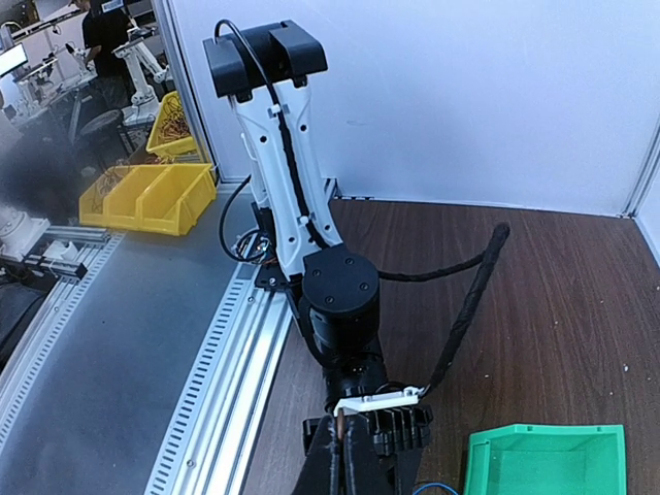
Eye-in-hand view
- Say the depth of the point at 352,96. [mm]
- 618 mm, roughly.
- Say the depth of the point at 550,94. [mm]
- 522 mm, roughly.
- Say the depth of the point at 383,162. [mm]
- 709 mm, roughly.
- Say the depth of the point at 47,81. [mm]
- 2385 mm, roughly.
